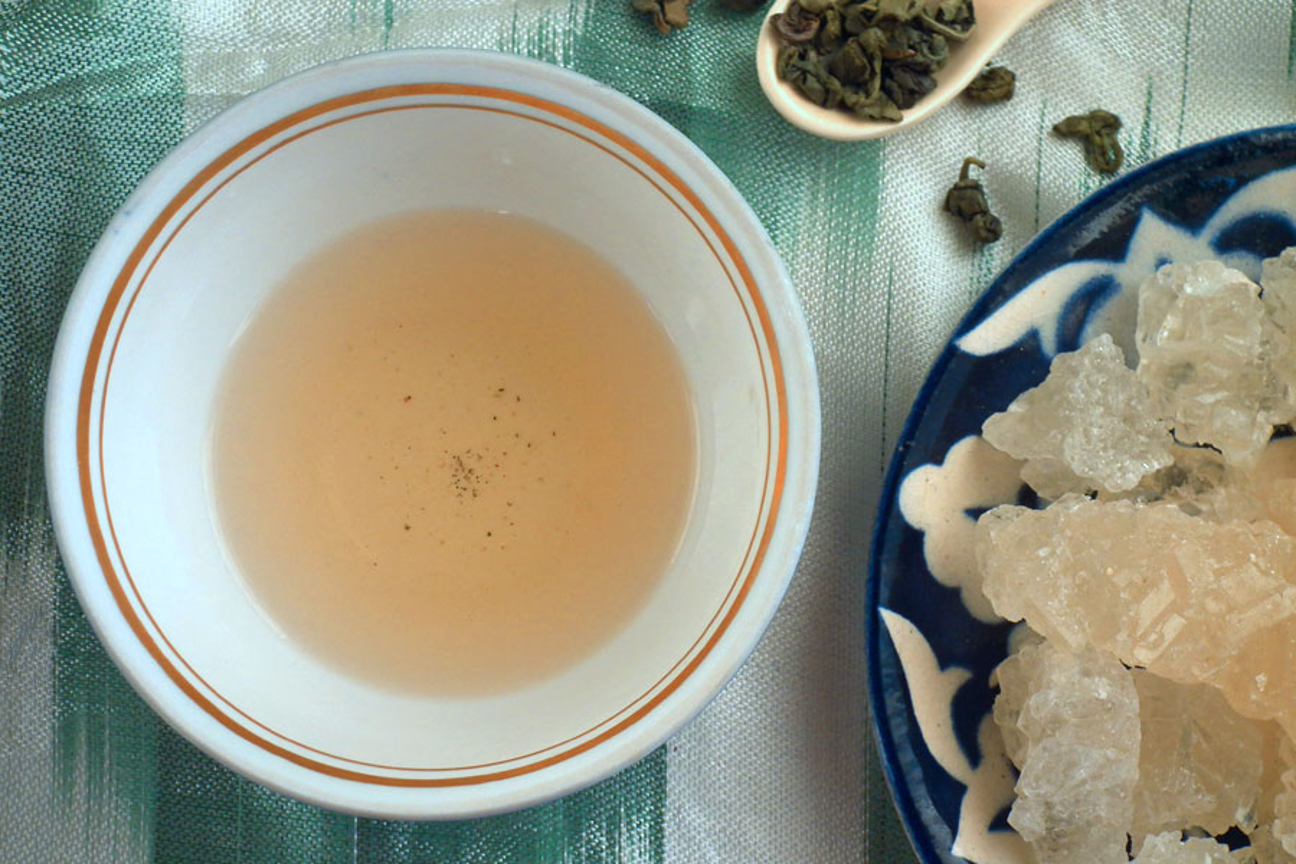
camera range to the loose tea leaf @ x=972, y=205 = 11 inches.
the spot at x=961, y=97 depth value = 12 inches.
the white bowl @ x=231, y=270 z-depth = 11 inches.
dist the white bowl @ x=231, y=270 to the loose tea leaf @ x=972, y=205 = 5 inches.
